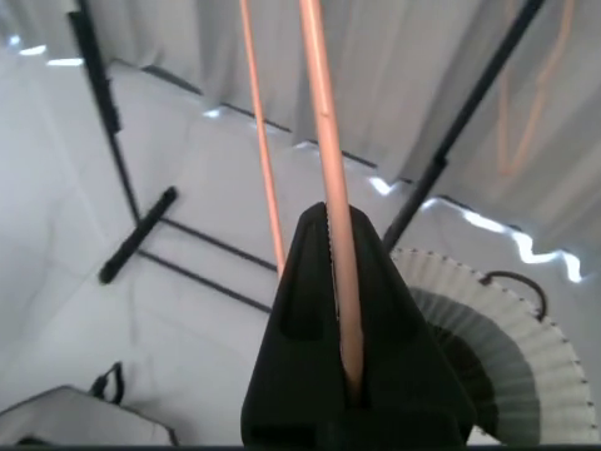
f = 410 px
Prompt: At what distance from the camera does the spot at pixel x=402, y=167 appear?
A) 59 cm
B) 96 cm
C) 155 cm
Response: C

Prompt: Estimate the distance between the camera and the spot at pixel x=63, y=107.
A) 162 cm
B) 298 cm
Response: A

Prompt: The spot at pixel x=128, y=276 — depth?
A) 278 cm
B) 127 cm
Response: B

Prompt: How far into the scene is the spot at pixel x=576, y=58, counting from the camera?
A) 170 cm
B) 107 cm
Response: B

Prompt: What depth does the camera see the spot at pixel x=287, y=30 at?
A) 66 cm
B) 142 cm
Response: B

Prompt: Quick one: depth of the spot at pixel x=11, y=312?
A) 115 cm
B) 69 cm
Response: A

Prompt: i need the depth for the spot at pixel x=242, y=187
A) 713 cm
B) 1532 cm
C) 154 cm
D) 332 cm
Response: C

